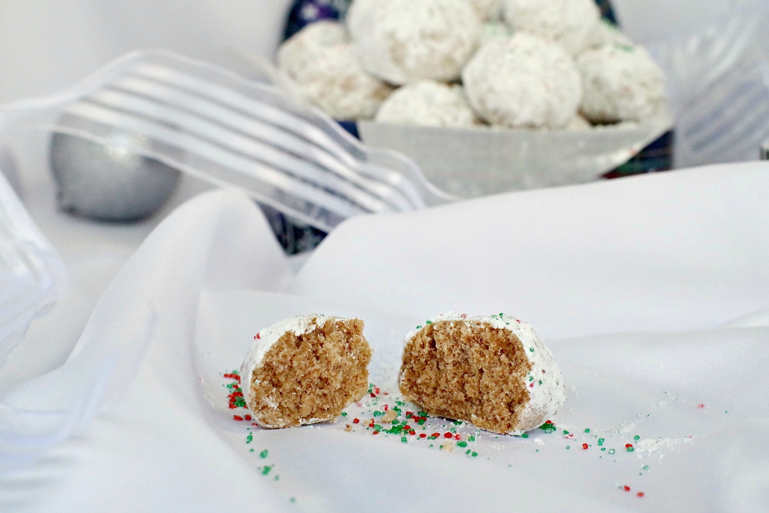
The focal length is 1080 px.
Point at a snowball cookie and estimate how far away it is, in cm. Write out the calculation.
Pixel: (481, 372)
Edge pixels: (403, 354), (565, 392)
Span in the image = sqrt((565 - 403)^2 + (392 - 354)^2) = 166 px
Real span ≈ 3.3 cm
Depth = focal length * real span / span in the image = 1080 * 3.3 / 166 = 21.5 cm
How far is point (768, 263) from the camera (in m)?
0.260
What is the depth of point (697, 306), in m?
0.260
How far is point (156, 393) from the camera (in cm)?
19.6
